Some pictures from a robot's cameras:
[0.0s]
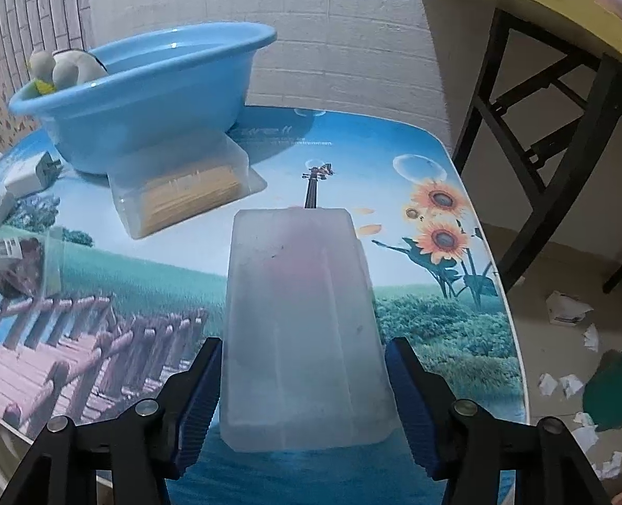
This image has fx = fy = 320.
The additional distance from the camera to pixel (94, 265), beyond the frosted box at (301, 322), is one inch.
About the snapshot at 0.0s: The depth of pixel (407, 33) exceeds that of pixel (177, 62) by seventeen inches.
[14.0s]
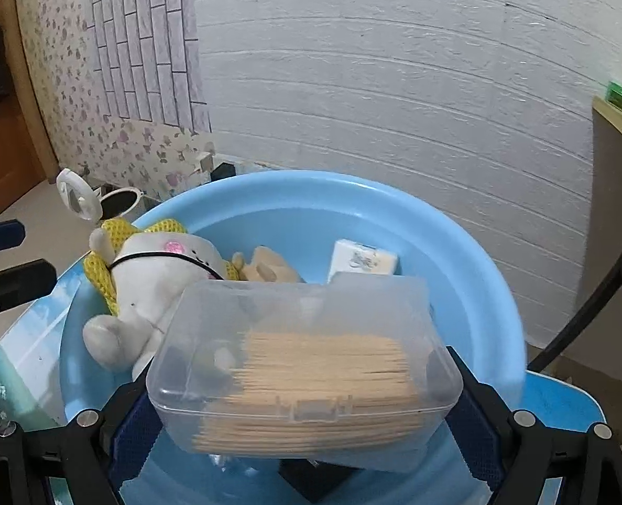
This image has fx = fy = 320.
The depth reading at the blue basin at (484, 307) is six inches.
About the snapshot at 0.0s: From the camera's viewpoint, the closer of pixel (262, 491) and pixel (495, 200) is pixel (262, 491).
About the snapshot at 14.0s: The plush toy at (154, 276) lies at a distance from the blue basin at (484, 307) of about seven inches.
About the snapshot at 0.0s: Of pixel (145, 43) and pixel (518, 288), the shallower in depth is pixel (145, 43).
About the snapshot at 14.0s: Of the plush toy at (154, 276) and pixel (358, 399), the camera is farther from the plush toy at (154, 276).
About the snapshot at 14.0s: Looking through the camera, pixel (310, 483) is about five inches away.
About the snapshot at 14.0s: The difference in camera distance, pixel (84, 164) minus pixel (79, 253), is twelve inches.
